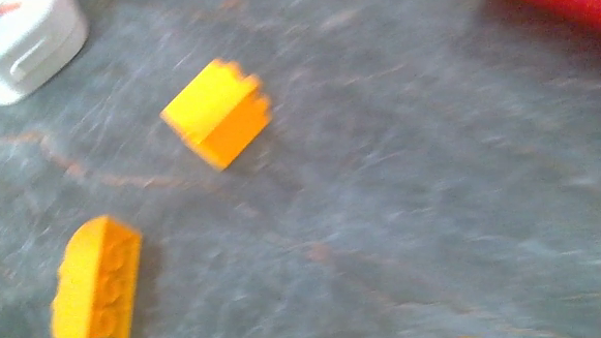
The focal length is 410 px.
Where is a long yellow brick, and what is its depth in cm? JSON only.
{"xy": [97, 282], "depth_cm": 18.3}
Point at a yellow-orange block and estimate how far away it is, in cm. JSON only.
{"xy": [216, 111], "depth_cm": 19.8}
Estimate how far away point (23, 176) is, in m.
0.255
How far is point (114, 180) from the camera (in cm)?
23.7
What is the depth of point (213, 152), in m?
0.207
